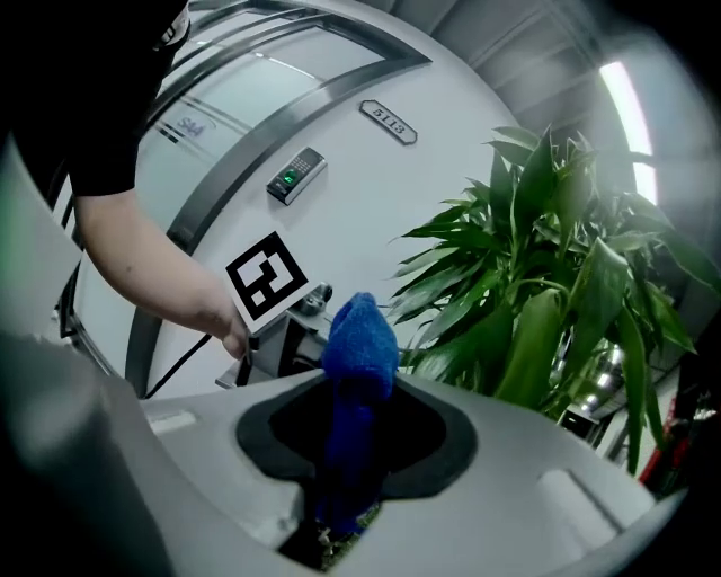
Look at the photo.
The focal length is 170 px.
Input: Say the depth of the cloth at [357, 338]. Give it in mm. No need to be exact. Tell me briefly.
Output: The cloth at [357, 338] lies at roughly 85 millimetres from the camera.
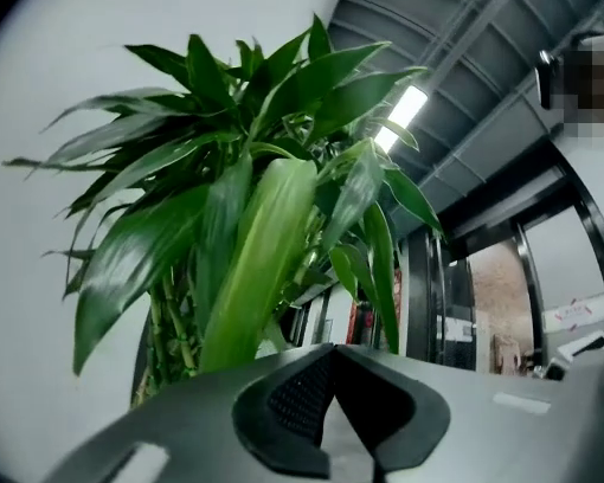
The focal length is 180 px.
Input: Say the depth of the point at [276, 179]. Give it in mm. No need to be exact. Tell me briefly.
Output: The point at [276, 179] lies at roughly 109 millimetres from the camera.
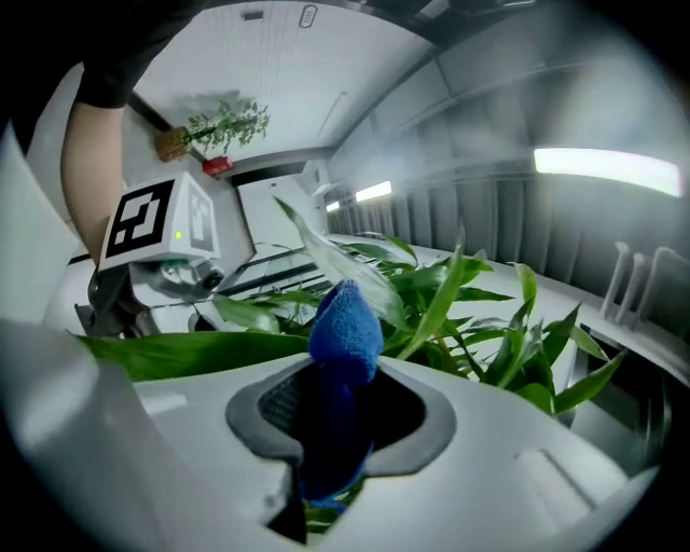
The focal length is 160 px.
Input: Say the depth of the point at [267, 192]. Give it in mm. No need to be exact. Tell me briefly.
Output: The point at [267, 192] lies at roughly 4746 millimetres from the camera.
